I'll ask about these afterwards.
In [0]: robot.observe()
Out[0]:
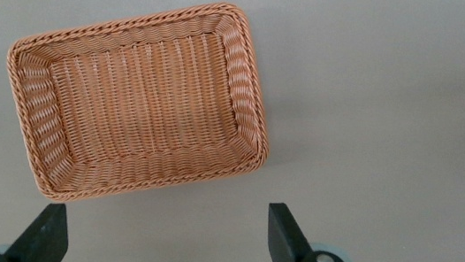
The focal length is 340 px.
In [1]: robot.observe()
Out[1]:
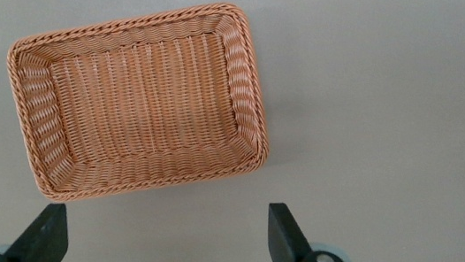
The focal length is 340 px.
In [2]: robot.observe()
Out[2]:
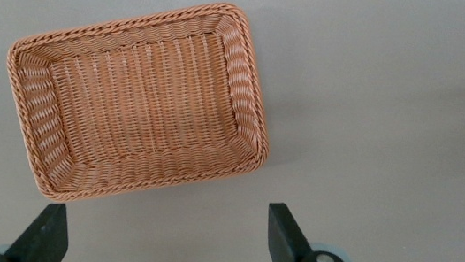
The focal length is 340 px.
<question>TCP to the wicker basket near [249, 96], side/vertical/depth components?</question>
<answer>Right: 94mm, up: 14mm and forward: 325mm.</answer>
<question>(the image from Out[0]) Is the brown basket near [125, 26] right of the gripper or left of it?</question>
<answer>Left.</answer>
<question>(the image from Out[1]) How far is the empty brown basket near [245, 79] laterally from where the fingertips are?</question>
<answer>Right: 88mm.</answer>
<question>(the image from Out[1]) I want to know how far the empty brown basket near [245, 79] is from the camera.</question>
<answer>490mm.</answer>
